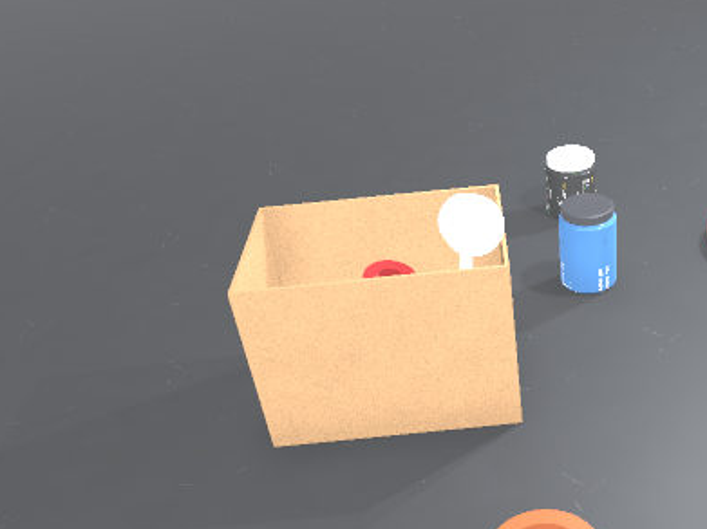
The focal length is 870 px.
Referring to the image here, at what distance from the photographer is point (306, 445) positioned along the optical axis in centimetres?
105.0

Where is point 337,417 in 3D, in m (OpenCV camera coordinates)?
(-0.018, 0.181, 1.028)

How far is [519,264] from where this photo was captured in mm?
1322

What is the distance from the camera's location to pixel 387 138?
183.6 centimetres

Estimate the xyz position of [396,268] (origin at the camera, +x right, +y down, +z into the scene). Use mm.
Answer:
(52, 4, 1021)

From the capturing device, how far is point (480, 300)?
0.928 meters

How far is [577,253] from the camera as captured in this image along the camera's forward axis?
118.7 cm

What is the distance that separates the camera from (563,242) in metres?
1.201

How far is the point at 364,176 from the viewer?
1691 mm

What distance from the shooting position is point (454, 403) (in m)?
1.004

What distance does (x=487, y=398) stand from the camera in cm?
99.7
